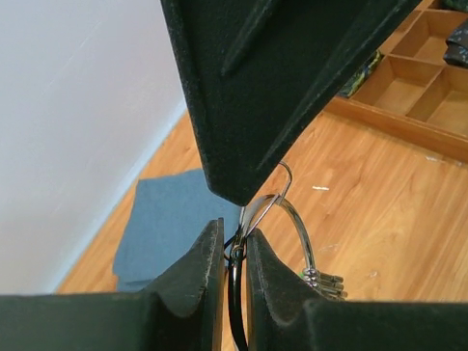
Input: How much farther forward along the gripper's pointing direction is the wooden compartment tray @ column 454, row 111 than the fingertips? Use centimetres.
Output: ~29.7 centimetres
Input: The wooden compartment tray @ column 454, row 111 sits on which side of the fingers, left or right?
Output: Right
